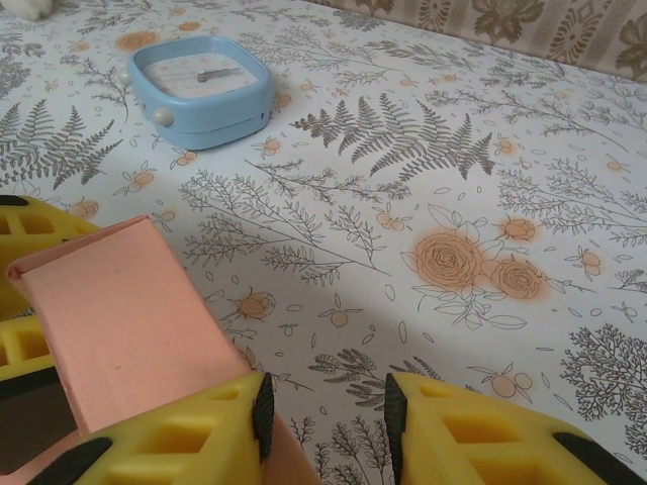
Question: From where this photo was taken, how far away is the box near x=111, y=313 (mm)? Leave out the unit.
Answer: 107

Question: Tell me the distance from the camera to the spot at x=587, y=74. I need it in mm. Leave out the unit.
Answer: 365

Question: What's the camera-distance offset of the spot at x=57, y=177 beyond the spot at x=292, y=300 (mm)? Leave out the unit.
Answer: 54

